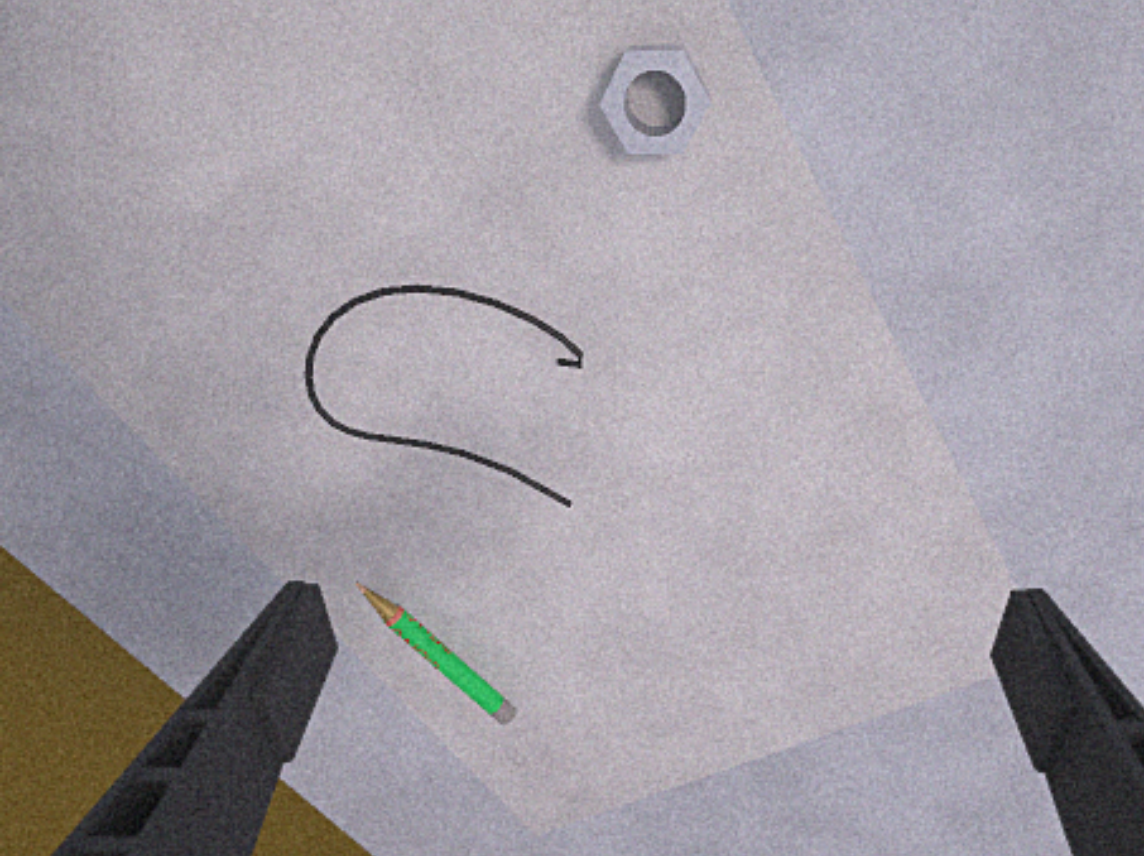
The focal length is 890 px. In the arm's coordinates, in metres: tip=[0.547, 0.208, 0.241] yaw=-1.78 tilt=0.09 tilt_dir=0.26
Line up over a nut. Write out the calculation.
Nut: pixel (632, 124)
Going straight down, the gripper lands at: (691, 172)
Offset right in the picture ≈ -0.024 m
Offset up in the picture ≈ 0.022 m
Picture right, in the arm's axes = (cos(yaw), sin(yaw)) = (cos(-1.78), sin(-1.78)) = (-0.208, -0.978)
Picture up, in the arm's axes = (-sin(yaw), cos(yaw)) = (0.978, -0.208)
Move = offset right · picture right + offset up · picture up = -0.024 · (-0.208, -0.978) + 0.022 · (0.978, -0.208) = (0.027, 0.019) m
New position = tip + move = (0.547, 0.208) + (0.027, 0.019) = (0.574, 0.227) m
Distance to move = √(0.027² + 0.019²) = 0.033 m
Lined up already (within 0.02 m)? 0.033 ≥ 0.02, so no
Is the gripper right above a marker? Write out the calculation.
Marker: pixel (440, 657)
Going straight down, the gripper lands at: (691, 172)
Offset right in the picture ≈ -0.144 m
Offset up in the picture ≈ -0.280 m
Picture right, in the arm's axes = (cos(yaw), sin(yaw)) = (cos(-1.78), sin(-1.78)) = (-0.208, -0.978)
Picture up, in the arm's axes = (-sin(yaw), cos(yaw)) = (0.978, -0.208)
Move = offset right · picture right + offset up · picture up = -0.144 · (-0.208, -0.978) + (-0.280) · (0.978, -0.208) = (-0.244, 0.199) m
New position = tip + move = (0.547, 0.208) + (-0.244, 0.199) = (0.303, 0.407) m
Distance to move = √((-0.244)² + 0.199²) = 0.315 m
Lined up (within 0.02 m)? 0.315 ≥ 0.02, so no
